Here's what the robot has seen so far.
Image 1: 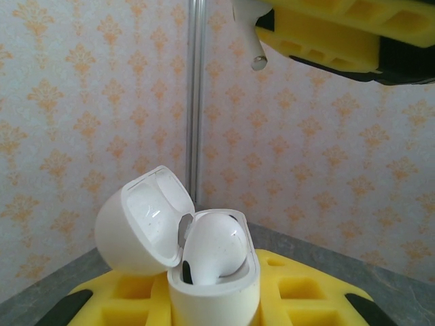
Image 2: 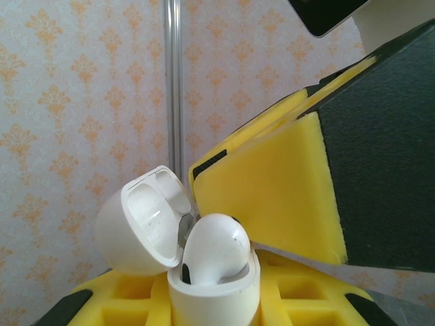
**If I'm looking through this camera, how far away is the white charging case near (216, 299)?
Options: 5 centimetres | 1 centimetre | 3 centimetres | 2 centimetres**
5 centimetres

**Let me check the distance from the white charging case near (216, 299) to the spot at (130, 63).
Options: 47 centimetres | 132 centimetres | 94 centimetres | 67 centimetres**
67 centimetres

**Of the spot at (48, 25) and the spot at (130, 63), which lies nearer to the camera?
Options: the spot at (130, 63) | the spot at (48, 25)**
the spot at (48, 25)

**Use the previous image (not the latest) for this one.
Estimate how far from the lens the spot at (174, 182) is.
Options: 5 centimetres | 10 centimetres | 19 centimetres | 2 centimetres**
10 centimetres

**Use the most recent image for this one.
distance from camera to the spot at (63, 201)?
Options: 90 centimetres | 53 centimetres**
53 centimetres

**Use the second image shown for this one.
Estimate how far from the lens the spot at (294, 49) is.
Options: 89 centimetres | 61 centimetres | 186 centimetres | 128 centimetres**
61 centimetres

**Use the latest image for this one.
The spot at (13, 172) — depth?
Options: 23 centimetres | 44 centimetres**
44 centimetres

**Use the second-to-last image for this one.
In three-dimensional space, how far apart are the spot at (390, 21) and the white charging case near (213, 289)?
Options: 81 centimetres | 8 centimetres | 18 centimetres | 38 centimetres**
8 centimetres

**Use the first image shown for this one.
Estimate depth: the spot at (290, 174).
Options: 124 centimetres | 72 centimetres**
72 centimetres

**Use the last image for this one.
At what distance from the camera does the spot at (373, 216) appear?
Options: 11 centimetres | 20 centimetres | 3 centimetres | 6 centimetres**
6 centimetres

